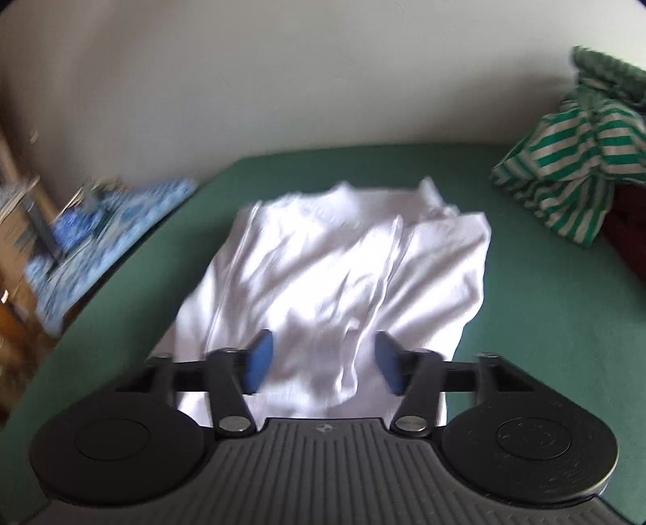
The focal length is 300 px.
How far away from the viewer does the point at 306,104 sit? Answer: 49.7cm.
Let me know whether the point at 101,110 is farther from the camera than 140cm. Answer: No.
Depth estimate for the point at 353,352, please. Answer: 18.3cm.
